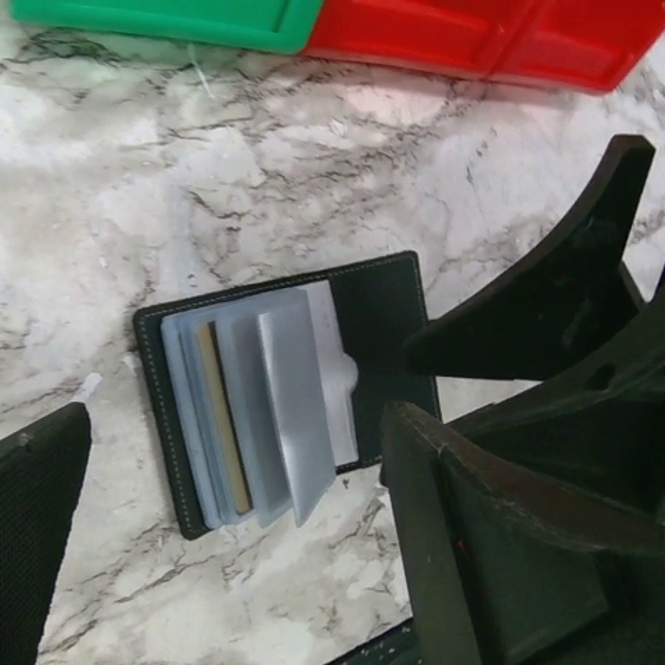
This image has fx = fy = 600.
Direction to move the gripper sideways, away from the tan credit card at (208, 342): right.
The card holder at (374, 284) lies, in relation to the tan credit card at (208, 342), on the right side of it in the image.
